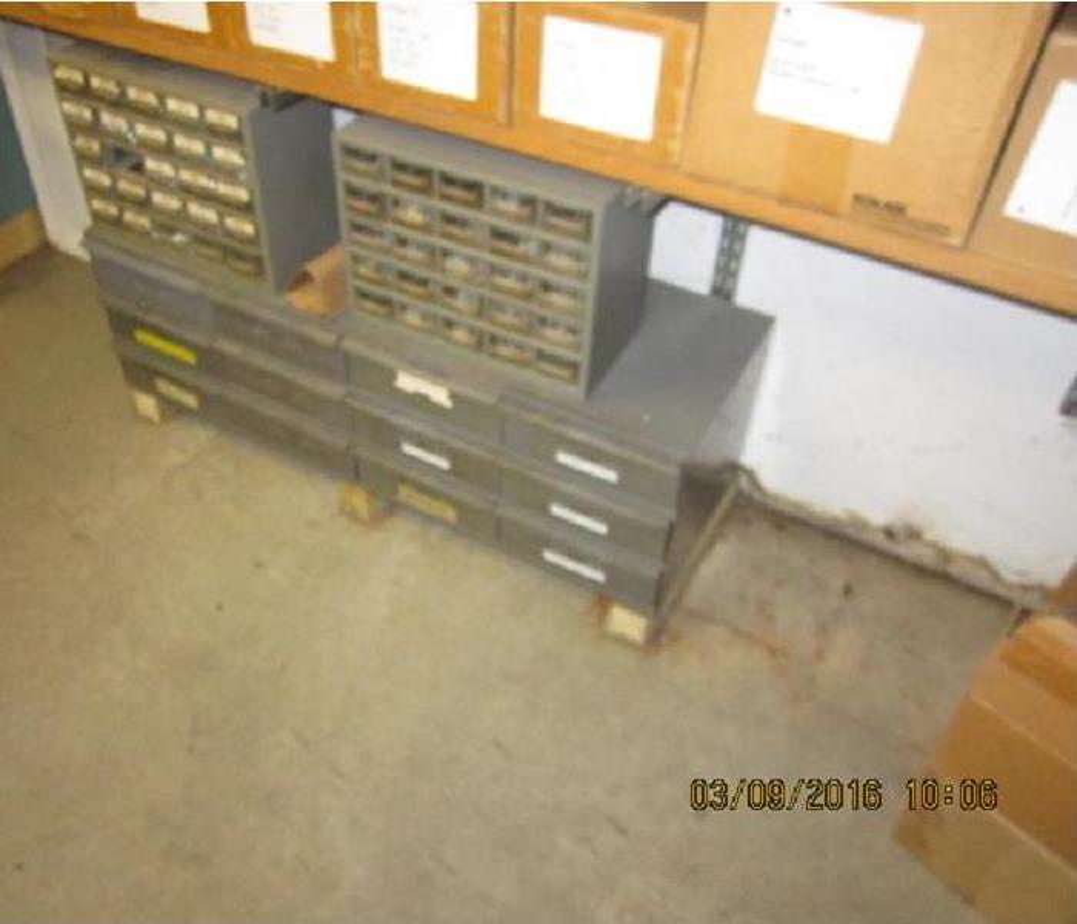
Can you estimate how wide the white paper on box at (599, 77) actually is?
Just about 0.9 ft.
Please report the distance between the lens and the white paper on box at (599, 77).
Close to 10.2 ft.
